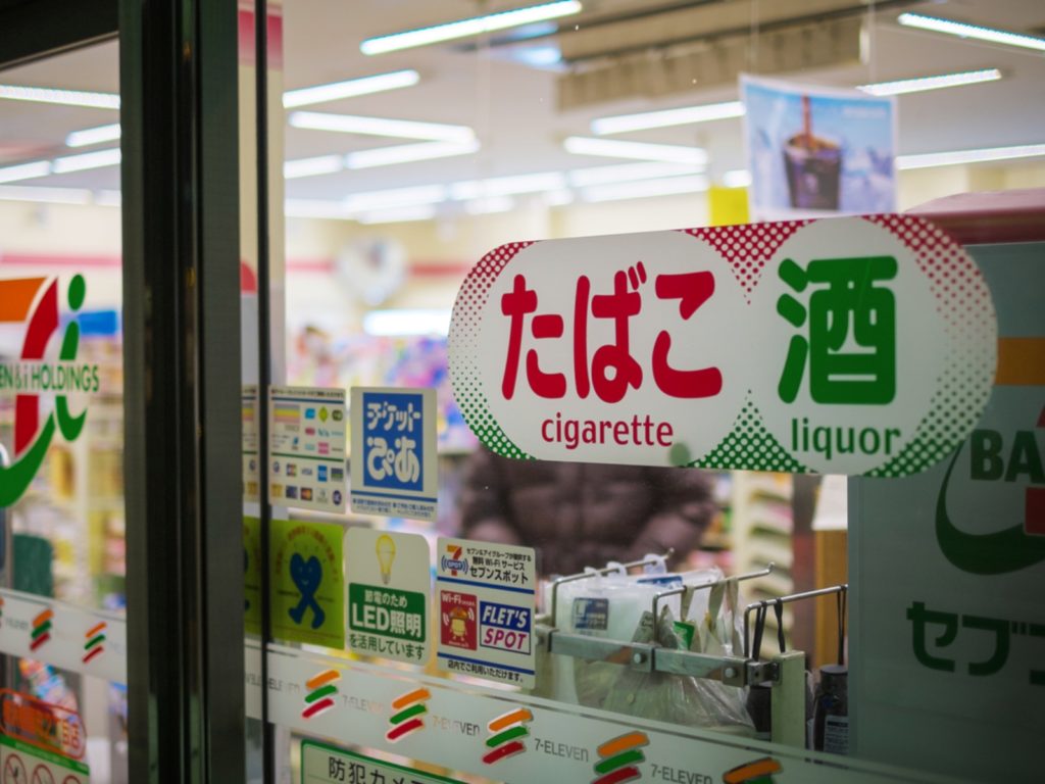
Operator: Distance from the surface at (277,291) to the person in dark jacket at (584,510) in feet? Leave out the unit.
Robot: 3.1
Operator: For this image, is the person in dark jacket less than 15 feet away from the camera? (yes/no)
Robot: yes
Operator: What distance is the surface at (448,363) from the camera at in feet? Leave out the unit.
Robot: 10.4
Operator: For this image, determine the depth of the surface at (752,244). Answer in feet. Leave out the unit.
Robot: 9.2
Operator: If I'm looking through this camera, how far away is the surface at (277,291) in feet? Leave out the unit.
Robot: 11.8
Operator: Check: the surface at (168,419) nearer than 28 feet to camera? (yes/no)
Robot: yes
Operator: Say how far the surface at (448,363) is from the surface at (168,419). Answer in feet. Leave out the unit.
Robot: 2.4
